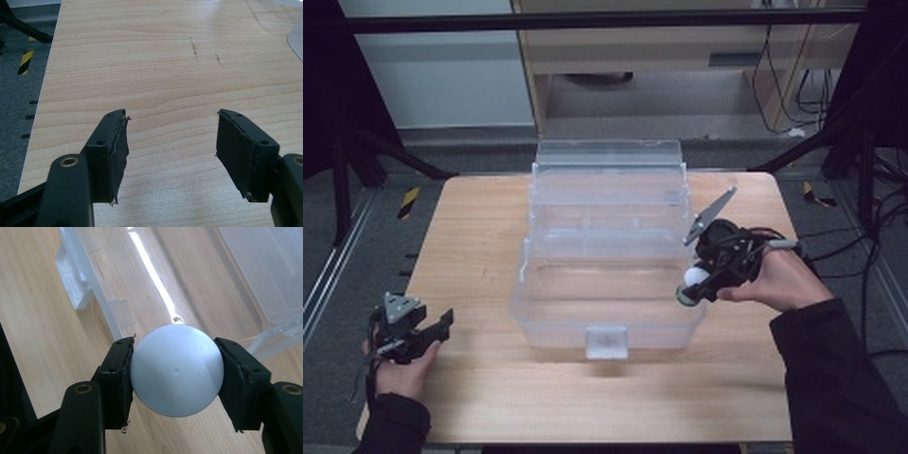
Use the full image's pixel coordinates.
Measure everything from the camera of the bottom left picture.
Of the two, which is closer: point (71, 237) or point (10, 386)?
point (71, 237)

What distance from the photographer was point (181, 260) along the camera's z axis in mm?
291

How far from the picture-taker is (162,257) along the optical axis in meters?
0.292

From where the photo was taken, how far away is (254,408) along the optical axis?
7.2 centimetres

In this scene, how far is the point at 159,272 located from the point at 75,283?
0.119 metres

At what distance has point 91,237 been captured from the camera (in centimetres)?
29.6

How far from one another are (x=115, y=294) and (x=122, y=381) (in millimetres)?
227

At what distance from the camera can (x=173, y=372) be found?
83 mm

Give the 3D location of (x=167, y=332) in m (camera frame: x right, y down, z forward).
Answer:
(0.007, -0.003, 0.088)

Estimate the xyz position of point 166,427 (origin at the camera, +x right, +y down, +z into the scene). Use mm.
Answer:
(19, 113, 263)

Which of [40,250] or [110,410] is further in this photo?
[40,250]

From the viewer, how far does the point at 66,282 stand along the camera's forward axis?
0.762ft

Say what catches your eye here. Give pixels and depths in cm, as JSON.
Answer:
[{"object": "pale white ball", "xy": [175, 369], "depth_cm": 8.3}]

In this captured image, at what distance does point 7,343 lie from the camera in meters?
0.344

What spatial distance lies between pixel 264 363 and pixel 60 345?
0.275 m

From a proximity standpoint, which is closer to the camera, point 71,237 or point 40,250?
point 71,237

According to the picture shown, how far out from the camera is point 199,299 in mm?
284

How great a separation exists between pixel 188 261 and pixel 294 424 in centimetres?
27.4
